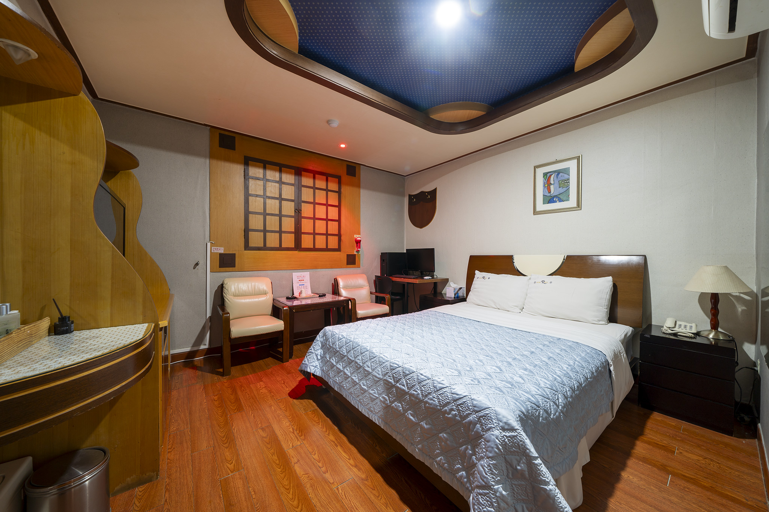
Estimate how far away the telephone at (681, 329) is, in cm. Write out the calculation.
Edges: (663, 324), (695, 330)
Actual size across the view ~ 24.0 cm
Apparent size = sqrt((695 - 663)**2 + (330 - 324)**2) = 33 px
Focal length ~ 260 px
Depth = focal length * actual size / apparent size = 260 * 24.0 / 33 = 189.1 cm
